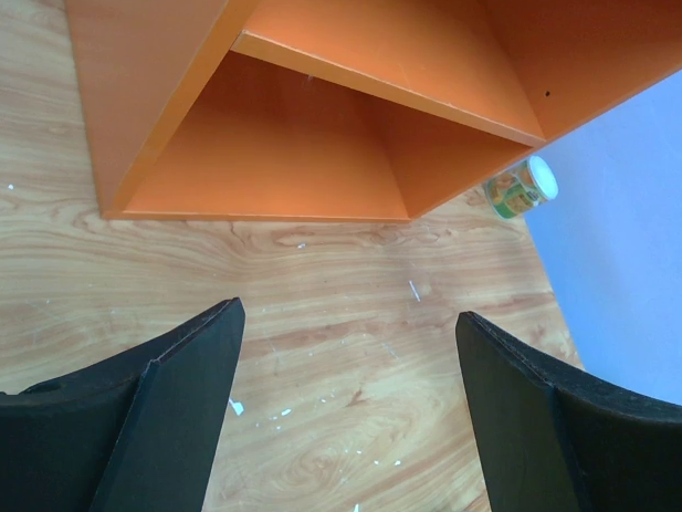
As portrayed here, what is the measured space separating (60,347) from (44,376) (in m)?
0.02

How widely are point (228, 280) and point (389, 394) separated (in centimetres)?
18.9

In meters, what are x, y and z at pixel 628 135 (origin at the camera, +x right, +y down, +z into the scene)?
(0.481, -0.202, 0.706)

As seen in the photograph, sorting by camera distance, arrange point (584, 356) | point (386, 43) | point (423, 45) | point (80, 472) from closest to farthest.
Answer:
point (80, 472) → point (386, 43) → point (423, 45) → point (584, 356)

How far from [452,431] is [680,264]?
0.49 m

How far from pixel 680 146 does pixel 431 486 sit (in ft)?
2.11

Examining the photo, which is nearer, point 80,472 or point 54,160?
point 80,472

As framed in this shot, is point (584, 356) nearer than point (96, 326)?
No

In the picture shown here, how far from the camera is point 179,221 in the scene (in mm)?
341

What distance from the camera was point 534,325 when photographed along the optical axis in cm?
65.2

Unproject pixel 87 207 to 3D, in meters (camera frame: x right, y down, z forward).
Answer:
(-0.175, -0.034, 0.301)

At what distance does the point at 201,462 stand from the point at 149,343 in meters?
0.04

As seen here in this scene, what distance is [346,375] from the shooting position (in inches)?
15.30

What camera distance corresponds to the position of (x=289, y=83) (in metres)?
0.47

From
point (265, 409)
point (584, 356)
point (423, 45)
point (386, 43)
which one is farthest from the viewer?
point (584, 356)

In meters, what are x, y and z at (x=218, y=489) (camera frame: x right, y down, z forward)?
(-0.082, 0.155, 0.285)

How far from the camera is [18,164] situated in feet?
0.93

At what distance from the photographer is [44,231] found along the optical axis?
278 mm

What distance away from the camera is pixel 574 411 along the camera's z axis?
69mm

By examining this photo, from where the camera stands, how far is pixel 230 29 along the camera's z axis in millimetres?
180

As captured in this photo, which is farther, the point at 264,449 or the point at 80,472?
the point at 264,449

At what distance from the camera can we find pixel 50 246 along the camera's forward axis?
277 mm

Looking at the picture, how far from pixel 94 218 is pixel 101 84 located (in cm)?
8.9
